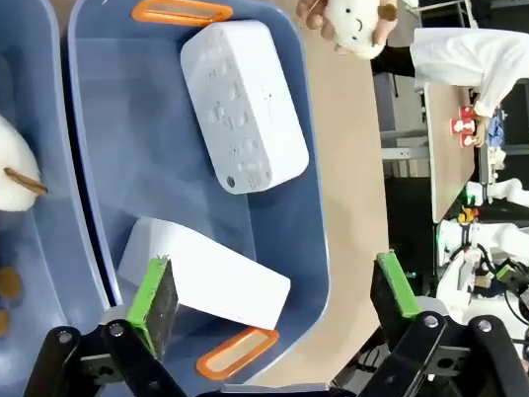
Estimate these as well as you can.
(1) Which lies at the greater depth: the flat clock located at (x=206, y=276) or the leaning clock located at (x=242, y=106)?
Solution: The leaning clock.
(2) What's the leaning clock located at (x=242, y=106)'s width?
Solution: 8.2 centimeters.
(3) The leaning clock located at (x=242, y=106): how long?
Solution: 13.4 centimeters.
(4) If you stretched a string from the flat clock located at (x=206, y=276) straight to the basket located at (x=148, y=174), how long would it be?
Solution: 10.3 centimeters.
(5) What distance separates the basket from the camera?
Solution: 27.8 centimeters.
